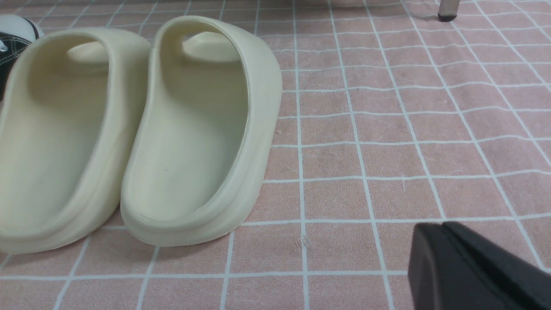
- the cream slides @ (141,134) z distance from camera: 288 millimeters
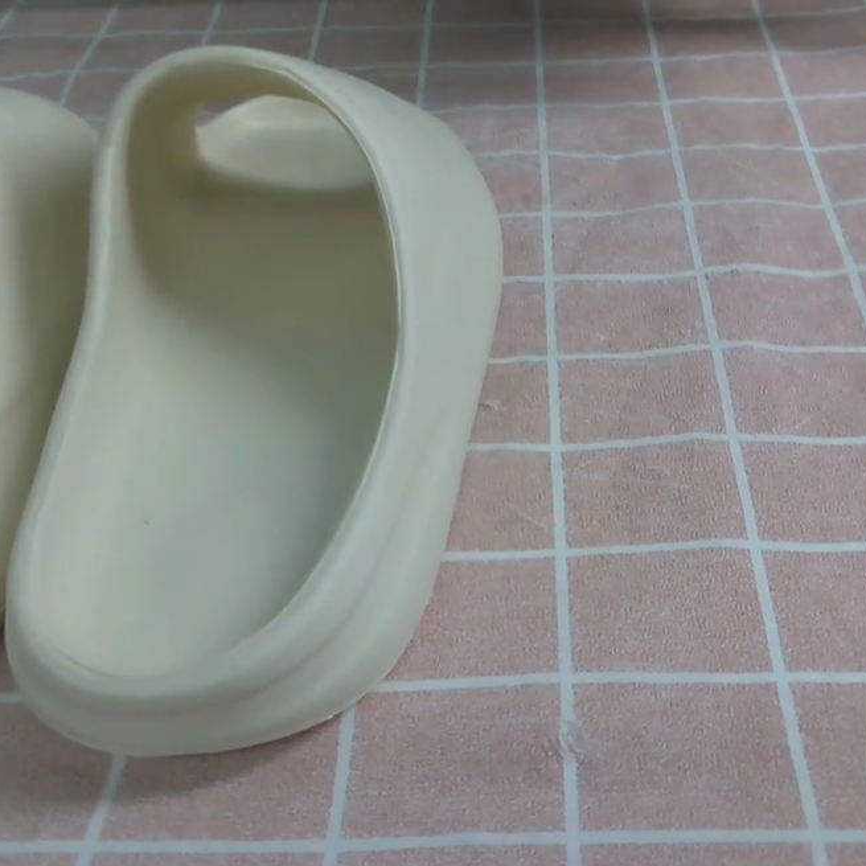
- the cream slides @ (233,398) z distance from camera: 321 millimeters
